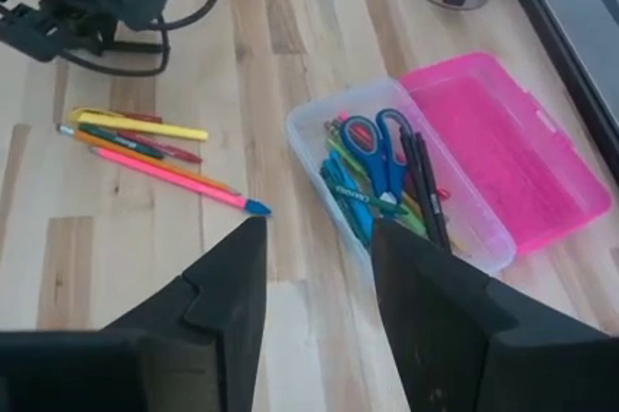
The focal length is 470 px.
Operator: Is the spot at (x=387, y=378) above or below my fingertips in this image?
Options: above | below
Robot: below
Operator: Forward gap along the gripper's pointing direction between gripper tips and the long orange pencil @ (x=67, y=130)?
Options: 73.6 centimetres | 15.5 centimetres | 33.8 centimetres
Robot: 33.8 centimetres
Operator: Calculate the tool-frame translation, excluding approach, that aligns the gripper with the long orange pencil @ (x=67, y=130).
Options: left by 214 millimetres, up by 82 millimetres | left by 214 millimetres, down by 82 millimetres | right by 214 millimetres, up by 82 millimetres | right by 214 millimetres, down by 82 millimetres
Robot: left by 214 millimetres, down by 82 millimetres
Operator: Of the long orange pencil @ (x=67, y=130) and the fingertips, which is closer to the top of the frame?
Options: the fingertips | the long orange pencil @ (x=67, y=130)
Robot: the long orange pencil @ (x=67, y=130)
